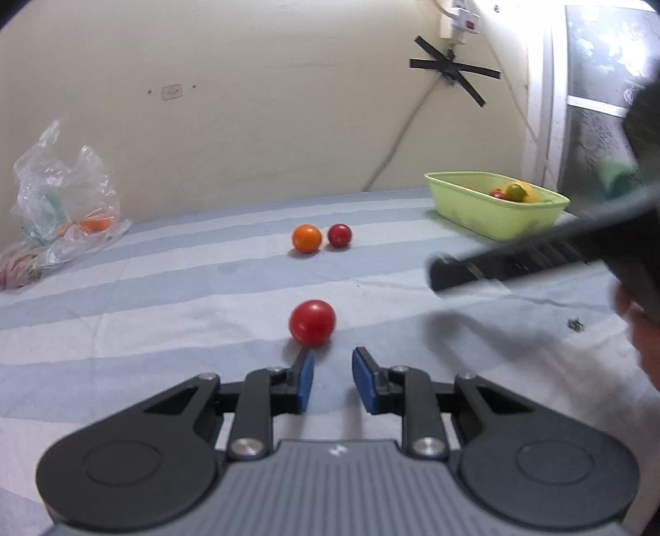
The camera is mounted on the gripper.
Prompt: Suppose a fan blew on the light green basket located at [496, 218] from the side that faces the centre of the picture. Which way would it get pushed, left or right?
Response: right

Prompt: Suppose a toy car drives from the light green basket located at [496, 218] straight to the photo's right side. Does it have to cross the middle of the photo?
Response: no

